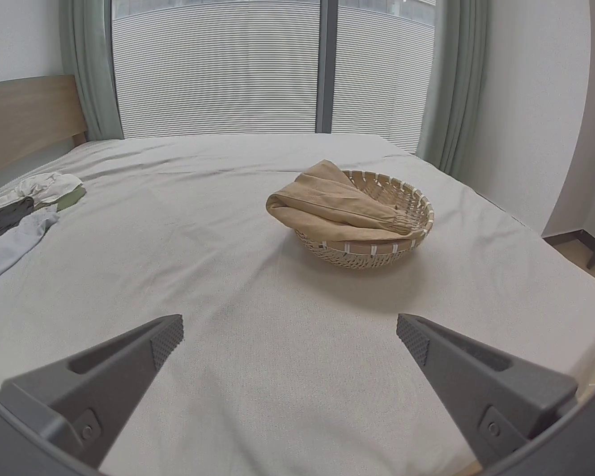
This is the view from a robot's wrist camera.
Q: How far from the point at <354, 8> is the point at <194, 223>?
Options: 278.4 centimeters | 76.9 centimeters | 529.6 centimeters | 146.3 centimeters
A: 146.3 centimeters
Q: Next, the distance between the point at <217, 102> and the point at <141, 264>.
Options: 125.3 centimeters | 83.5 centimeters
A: 125.3 centimeters
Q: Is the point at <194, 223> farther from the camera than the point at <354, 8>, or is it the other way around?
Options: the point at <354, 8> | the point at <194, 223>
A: the point at <354, 8>
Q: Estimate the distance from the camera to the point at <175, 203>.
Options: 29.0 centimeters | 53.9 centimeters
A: 53.9 centimeters
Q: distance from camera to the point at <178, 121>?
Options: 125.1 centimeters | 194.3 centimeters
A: 125.1 centimeters
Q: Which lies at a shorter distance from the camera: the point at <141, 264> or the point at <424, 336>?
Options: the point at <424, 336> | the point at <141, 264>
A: the point at <424, 336>
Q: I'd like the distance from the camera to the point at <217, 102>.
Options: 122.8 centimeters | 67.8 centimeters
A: 122.8 centimeters
